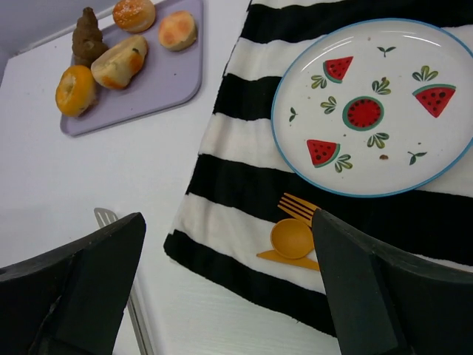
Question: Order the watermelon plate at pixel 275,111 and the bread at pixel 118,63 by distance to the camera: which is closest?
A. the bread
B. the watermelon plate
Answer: B.

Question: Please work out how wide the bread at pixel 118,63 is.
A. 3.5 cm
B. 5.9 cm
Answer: B.

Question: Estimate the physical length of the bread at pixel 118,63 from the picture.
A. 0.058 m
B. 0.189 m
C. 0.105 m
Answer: C.

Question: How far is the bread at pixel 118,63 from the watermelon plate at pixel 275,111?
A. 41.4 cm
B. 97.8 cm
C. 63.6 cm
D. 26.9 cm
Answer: D.

